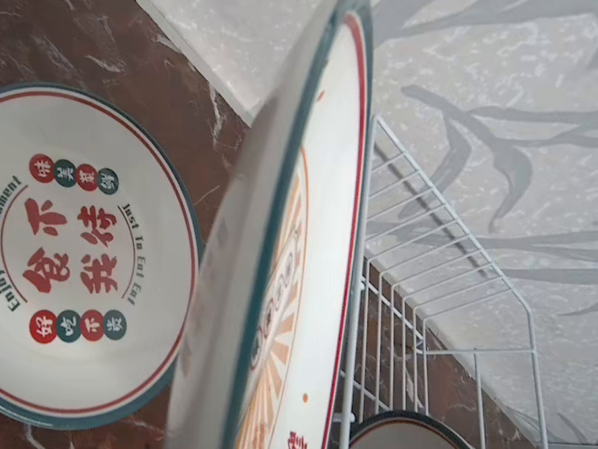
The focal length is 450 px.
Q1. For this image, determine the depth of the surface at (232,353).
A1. Approx. 0.065m.

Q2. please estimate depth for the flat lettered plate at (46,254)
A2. Approx. 0.249m.

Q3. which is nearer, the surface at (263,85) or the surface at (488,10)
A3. The surface at (488,10).

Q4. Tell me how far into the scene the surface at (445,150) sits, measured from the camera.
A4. Approx. 0.529m.

